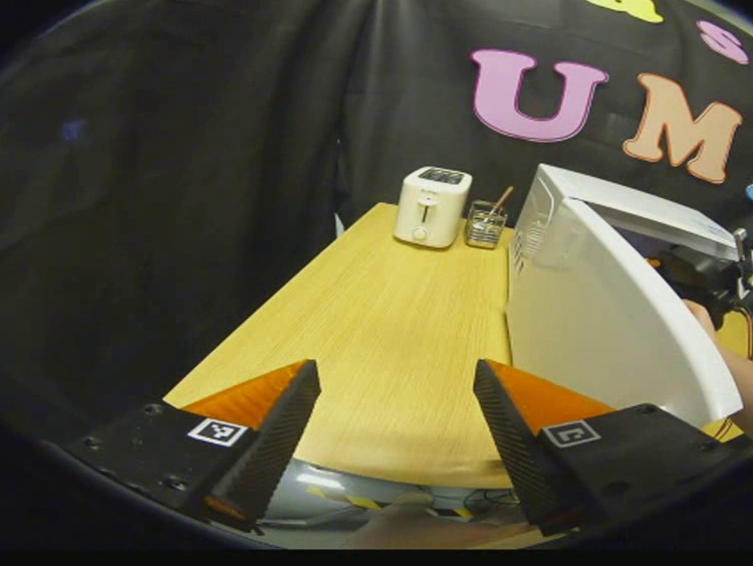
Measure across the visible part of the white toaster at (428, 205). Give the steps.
Actual size ≈ 11.9 cm
Edge pixels: (400, 198), (461, 213)
Size in pixels = √((461 - 400)² + (213 - 198)²) = 63 px
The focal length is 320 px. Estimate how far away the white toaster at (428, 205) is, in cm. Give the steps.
Distance from the camera = focal length · actual size / size in pixels = 320 · 11.9 / 63 = 60.4 cm
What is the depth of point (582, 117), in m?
0.589
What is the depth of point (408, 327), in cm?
41.6
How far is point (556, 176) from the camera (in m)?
0.456
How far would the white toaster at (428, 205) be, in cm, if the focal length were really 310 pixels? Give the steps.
Distance from the camera = focal length · actual size / size in pixels = 310 · 11.9 / 63 = 58.6 cm
